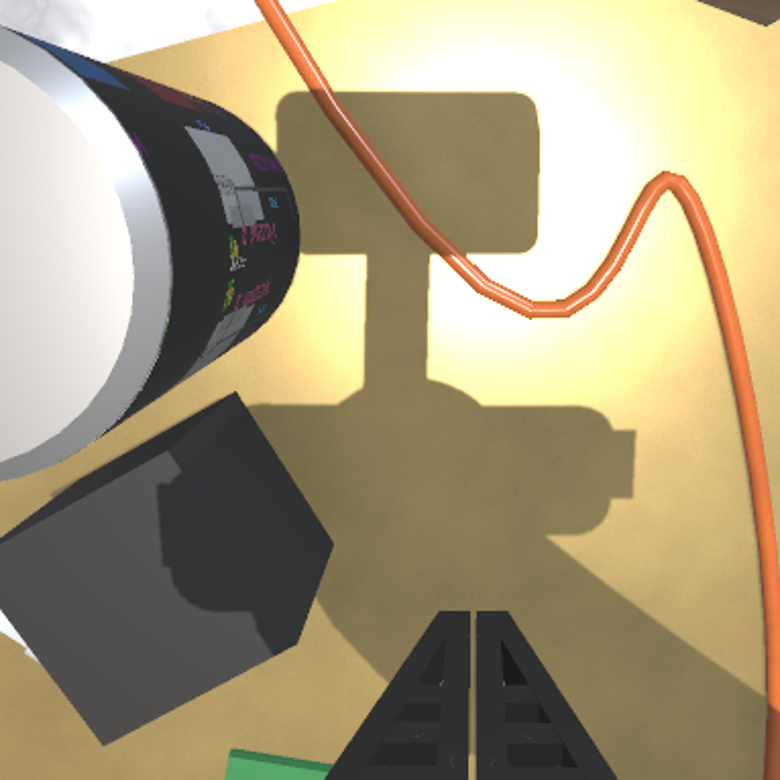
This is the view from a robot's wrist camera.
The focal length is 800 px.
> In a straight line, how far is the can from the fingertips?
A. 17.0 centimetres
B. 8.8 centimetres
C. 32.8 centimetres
B.
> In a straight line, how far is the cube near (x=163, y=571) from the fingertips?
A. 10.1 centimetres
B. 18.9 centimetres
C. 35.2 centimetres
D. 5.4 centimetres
A.
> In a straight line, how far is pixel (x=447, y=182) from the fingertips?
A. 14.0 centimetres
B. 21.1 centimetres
A.
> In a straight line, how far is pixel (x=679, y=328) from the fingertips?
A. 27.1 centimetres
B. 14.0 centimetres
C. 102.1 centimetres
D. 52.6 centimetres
B.
